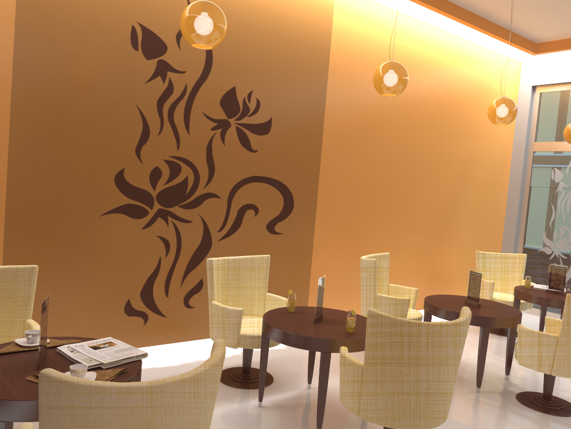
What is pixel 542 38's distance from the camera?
7191 mm

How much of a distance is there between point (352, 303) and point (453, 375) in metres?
3.26

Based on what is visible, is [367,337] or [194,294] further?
[194,294]

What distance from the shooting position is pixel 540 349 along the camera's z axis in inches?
160

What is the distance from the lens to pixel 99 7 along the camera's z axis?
409cm

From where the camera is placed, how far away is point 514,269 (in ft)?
22.6

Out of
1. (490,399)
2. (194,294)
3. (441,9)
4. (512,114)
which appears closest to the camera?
(490,399)

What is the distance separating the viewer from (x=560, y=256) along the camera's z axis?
758 centimetres

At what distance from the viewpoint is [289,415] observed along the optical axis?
3.73 metres

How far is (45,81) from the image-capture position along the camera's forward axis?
3904mm

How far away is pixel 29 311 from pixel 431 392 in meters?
2.52

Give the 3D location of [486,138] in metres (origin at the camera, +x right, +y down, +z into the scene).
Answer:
(3.00, -1.13, 7.65)

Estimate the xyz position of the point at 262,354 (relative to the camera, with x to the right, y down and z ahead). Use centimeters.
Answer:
(-17, 103, 378)

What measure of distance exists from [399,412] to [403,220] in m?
4.02

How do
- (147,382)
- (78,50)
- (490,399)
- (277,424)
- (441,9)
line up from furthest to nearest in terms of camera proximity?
(441,9) > (490,399) > (78,50) > (277,424) > (147,382)

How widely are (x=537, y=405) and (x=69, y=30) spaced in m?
4.87

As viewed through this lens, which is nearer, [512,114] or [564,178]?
[512,114]

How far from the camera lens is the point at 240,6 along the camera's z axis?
4.88 m

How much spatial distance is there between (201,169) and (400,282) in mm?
3294

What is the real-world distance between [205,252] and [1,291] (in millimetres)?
1945

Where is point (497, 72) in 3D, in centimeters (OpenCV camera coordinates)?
(316, -212, 764)

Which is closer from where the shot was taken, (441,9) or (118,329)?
(118,329)

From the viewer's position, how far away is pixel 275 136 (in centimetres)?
528
